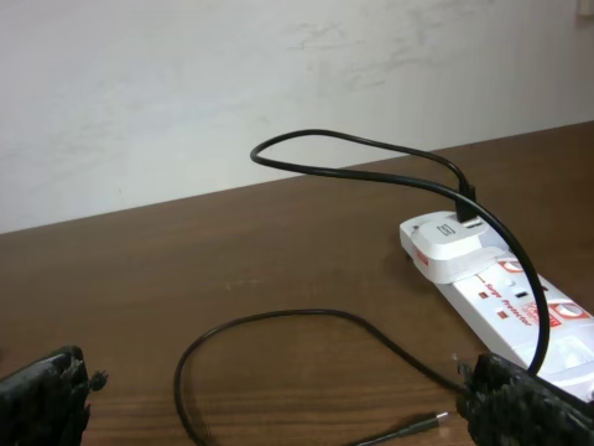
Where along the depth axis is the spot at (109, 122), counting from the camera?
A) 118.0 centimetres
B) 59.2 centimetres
B) 59.2 centimetres
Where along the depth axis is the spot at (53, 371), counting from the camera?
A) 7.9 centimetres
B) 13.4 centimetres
A) 7.9 centimetres
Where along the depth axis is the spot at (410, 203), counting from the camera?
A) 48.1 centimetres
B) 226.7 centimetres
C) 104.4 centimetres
A) 48.1 centimetres
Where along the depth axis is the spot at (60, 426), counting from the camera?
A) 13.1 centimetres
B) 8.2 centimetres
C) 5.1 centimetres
B) 8.2 centimetres
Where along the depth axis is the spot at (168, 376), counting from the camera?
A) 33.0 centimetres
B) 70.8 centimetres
A) 33.0 centimetres
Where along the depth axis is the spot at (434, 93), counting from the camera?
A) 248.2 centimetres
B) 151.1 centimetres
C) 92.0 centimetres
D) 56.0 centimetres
D) 56.0 centimetres
